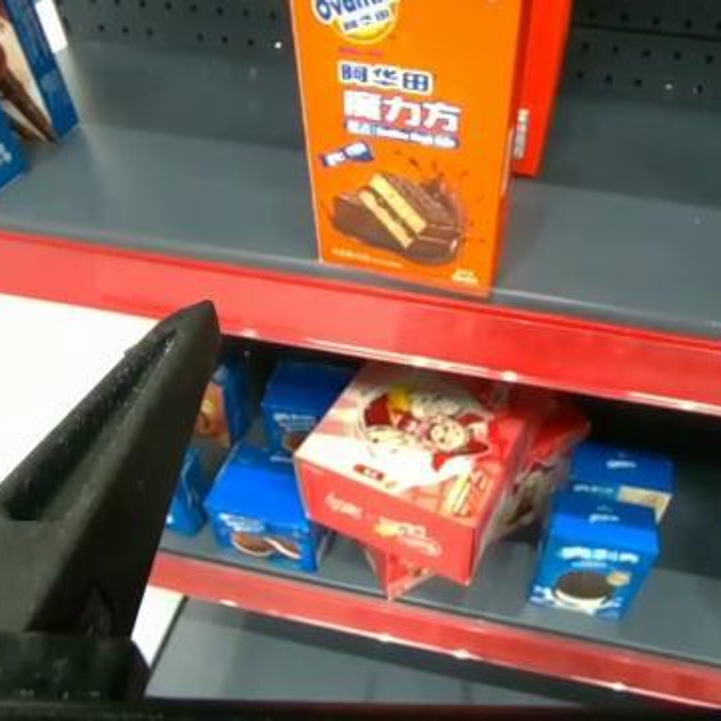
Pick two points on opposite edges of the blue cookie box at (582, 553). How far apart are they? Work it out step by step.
True span ≈ 9.8 cm
Edge pixels: (543, 544), (649, 569)
Apparent span = √((649 − 543)² + (569 − 544)²) = 109 px
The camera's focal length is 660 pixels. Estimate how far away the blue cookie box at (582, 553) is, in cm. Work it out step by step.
Depth = focal length × true span / apparent span = 660 × 9.8 / 109 = 59.3 cm
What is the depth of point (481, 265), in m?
0.341
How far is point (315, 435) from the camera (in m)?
0.529
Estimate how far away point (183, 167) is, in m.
0.455
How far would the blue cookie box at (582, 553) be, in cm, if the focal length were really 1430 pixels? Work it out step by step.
Depth = focal length × true span / apparent span = 1430 × 9.8 / 109 = 128.6 cm
